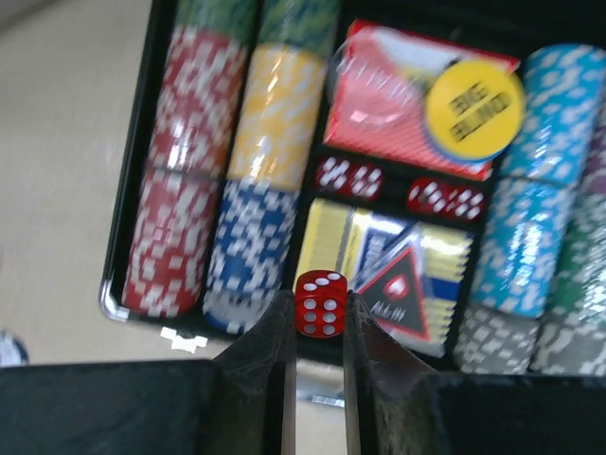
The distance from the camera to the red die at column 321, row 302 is 14.4 centimetres.
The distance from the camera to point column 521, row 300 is 20.4 centimetres.
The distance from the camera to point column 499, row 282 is 20.9 centimetres.
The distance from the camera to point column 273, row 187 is 20.9 centimetres.
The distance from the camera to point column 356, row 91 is 21.8 centimetres.
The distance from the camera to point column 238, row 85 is 21.6 centimetres.
